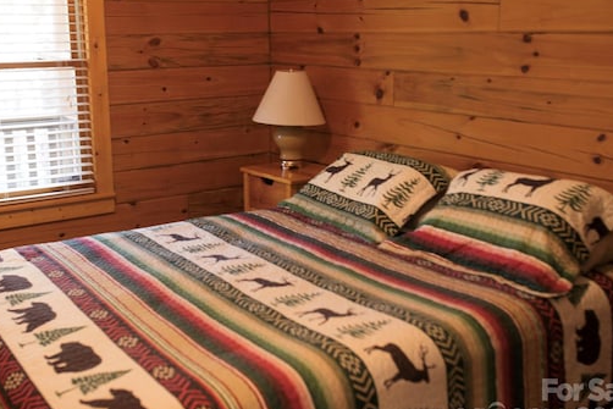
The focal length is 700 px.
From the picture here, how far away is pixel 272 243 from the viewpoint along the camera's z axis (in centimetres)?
265

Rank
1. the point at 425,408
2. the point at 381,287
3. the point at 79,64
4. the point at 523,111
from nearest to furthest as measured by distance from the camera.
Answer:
the point at 425,408 < the point at 381,287 < the point at 523,111 < the point at 79,64

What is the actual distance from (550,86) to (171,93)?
1977 mm

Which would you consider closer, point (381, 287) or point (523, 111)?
point (381, 287)

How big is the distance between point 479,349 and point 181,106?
2405mm

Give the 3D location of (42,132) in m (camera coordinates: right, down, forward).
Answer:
(-1.30, -0.35, 3.38)

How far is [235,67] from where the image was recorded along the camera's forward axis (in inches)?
156

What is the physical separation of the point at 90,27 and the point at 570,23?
2.20 meters

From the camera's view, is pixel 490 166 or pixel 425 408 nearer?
pixel 425 408

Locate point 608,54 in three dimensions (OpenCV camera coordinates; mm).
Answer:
(1063, -529, 2503)

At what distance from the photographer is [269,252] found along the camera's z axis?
2.54m

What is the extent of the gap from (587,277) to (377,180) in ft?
2.95

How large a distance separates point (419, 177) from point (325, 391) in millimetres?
1346

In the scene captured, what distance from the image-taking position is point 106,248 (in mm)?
2594

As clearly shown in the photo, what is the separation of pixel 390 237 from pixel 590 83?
35.8 inches

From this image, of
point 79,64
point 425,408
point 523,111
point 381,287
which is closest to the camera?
point 425,408

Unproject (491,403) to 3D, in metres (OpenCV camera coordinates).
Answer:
(0.51, 0.55, 1.96)

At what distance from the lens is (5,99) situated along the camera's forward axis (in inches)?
128

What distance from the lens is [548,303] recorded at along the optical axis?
211cm

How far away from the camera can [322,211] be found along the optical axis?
2.92 metres

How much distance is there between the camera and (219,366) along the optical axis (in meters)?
1.67

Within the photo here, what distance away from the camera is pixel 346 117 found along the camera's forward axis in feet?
11.9

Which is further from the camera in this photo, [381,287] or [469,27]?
[469,27]
